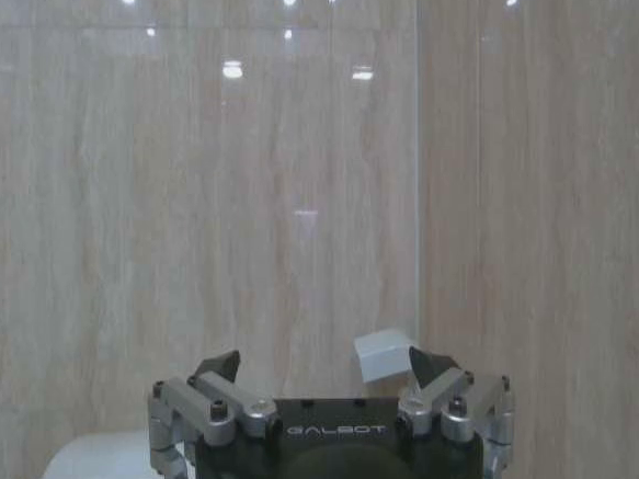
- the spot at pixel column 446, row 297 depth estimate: 63.9 cm
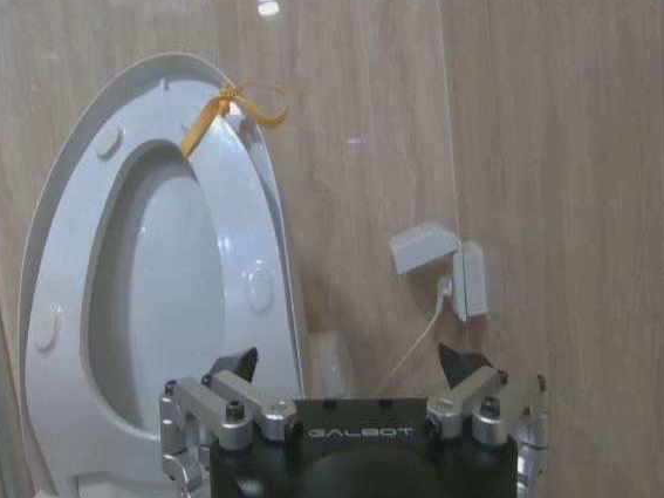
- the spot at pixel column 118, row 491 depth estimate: 53.0 cm
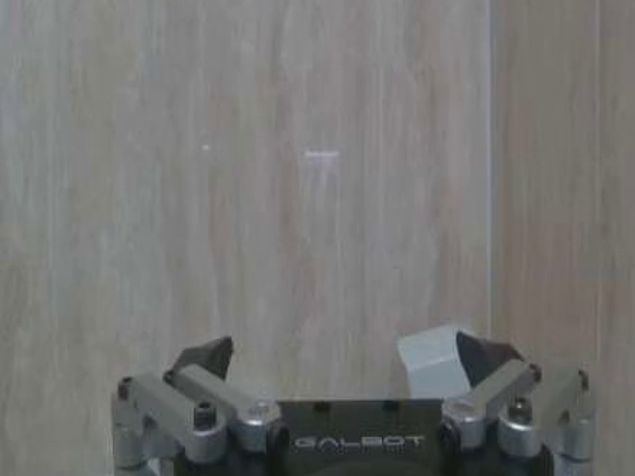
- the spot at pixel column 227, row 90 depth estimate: 65.9 cm
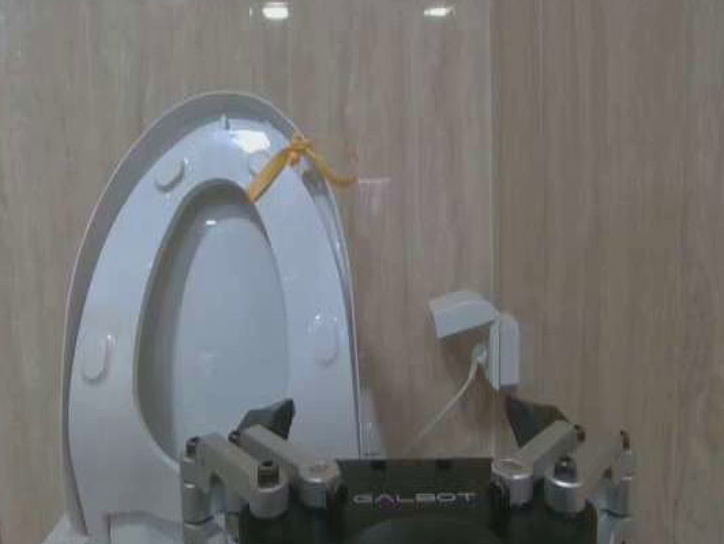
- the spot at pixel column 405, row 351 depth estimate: 94.9 cm
